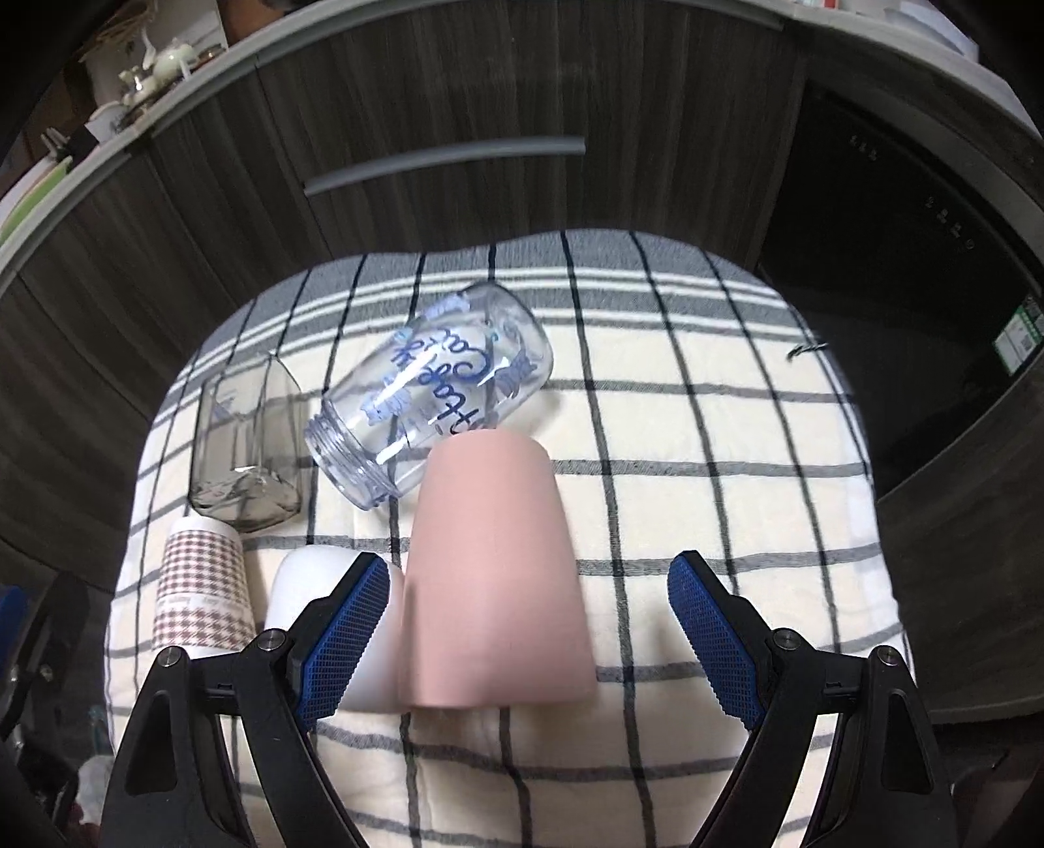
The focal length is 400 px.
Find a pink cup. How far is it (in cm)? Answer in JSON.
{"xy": [494, 622], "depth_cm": 11.7}
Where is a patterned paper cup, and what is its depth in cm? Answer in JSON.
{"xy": [204, 614], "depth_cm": 13.1}
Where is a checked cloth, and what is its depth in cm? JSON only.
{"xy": [676, 419], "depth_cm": 22.4}
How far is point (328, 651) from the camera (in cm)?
7.1
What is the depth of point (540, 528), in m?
0.143
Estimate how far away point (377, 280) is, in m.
0.311
